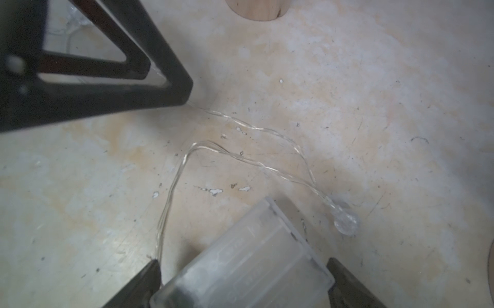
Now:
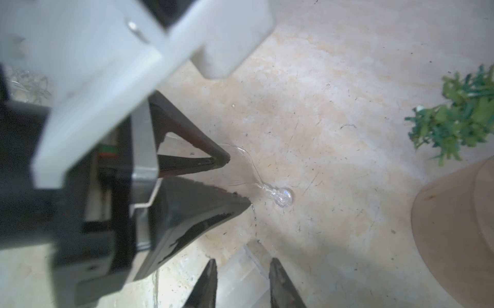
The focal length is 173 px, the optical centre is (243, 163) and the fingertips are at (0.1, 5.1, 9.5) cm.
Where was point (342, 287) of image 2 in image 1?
out of view
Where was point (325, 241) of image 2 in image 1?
[392, 283]
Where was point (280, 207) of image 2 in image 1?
[338, 229]
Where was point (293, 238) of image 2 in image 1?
[354, 274]
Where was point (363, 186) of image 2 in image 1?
[436, 218]
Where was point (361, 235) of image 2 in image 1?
[433, 280]
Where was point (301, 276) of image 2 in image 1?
out of view
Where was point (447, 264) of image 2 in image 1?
out of view
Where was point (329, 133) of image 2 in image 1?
[398, 143]
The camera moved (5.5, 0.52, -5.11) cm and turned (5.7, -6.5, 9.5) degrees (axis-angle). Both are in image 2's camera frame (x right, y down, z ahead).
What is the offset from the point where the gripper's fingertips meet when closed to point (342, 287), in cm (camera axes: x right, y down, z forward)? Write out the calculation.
Same point in image 1: out of view, so can't triangulate
Depth by eye ≈ 13.4 cm
Right of the camera ≈ 7.7 cm
Down from the camera ≈ 9.0 cm
Offset = (right, down, depth) - fingertips = (7.7, 9.0, 13.4) - (0.1, 5.1, 9.5) = (7.6, 3.9, 3.9) cm
Between the fingers? no
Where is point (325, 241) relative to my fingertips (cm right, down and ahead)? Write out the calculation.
Same point in image 1: (392, 283)
Lens distortion: small
With the camera's turn undone = (392, 283) rotated by (-5.7, 6.5, -9.5) degrees = (469, 294)
Disparity in x = 469 - 325 = 144 px
Pixels from centre = 469 - 243 = 226 px
Depth = (focal length * move right - pixels from centre * move ahead) / disparity = (173 * 5.5 - 226 * (-5.11)) / 144 = (951.5 - (-1154.86)) / 144 = 2106.36 / 144 = 14.6 cm
Right of the camera ≈ 6.9 cm
Down from the camera ≈ 6.1 cm
Offset = (right, down, depth) - fingertips = (6.9, 6.1, 14.6) - (0.1, 5.1, 9.5) = (6.8, 1.0, 5.1) cm
Between the fingers? no
